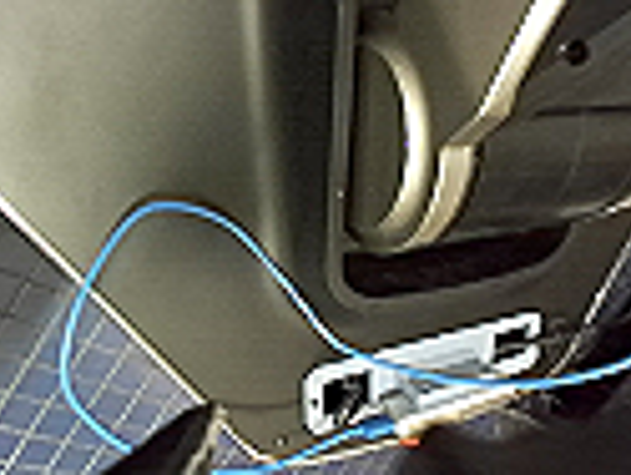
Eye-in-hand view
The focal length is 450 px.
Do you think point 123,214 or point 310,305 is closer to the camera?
Checking point 123,214 against point 310,305, the one with less depth is point 123,214.
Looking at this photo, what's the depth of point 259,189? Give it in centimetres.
Along the camera's viewing axis, point 259,189 is 27 cm out.
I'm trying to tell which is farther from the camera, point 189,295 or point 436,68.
Of the two, point 189,295 and point 436,68, the farther is point 189,295.
